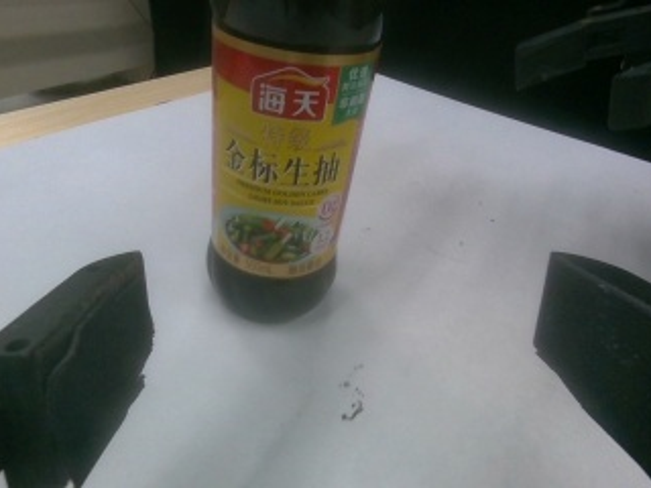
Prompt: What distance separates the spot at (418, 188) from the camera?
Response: 35.2cm

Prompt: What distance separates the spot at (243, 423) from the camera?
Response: 17.5cm

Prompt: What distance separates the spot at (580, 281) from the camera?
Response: 7.7cm

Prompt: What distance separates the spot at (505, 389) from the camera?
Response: 21.3cm

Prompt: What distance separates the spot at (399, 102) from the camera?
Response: 49.6cm

